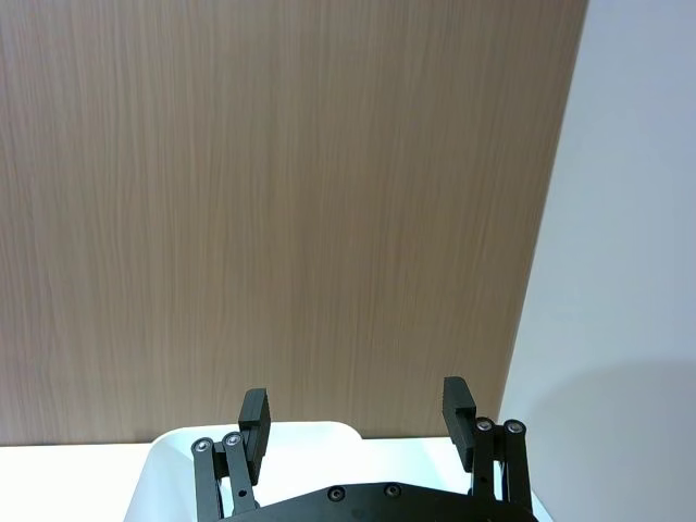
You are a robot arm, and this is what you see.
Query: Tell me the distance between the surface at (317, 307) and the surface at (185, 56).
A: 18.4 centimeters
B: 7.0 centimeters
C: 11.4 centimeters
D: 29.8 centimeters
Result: D
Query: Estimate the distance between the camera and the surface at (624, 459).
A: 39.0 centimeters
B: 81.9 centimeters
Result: A
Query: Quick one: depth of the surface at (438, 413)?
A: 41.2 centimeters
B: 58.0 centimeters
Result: B
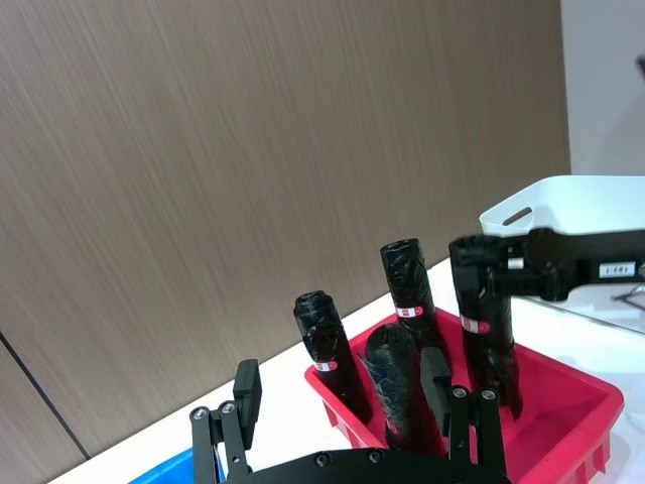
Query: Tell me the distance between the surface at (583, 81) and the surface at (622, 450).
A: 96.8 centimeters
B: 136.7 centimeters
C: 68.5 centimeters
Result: C
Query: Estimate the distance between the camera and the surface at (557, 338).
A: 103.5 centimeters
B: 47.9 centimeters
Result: B
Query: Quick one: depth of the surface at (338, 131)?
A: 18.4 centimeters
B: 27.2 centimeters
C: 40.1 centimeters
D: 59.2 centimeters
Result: D
